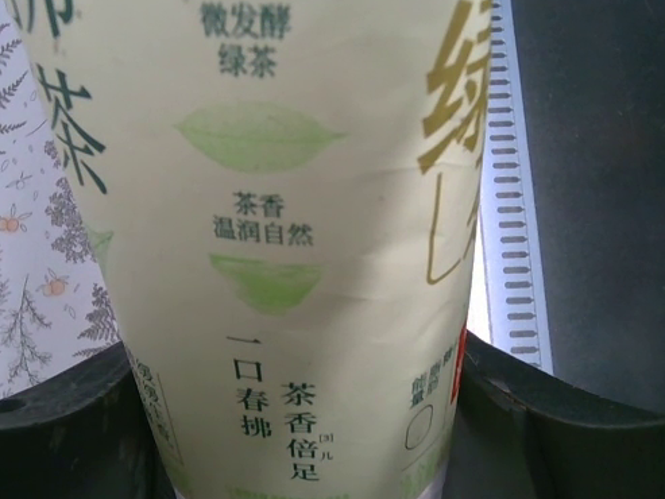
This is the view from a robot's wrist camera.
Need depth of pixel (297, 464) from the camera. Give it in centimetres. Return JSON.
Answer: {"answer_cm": 7.7}
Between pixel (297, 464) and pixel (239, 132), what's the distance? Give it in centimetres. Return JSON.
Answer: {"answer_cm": 4.9}
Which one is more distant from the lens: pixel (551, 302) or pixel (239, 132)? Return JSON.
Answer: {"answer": "pixel (551, 302)"}
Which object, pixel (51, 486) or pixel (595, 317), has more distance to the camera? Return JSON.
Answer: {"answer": "pixel (595, 317)"}
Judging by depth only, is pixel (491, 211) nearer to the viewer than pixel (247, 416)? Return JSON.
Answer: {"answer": false}
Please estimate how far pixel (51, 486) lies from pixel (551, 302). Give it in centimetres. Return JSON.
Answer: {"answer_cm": 36.9}
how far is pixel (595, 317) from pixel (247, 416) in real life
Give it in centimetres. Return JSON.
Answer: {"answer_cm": 36.3}
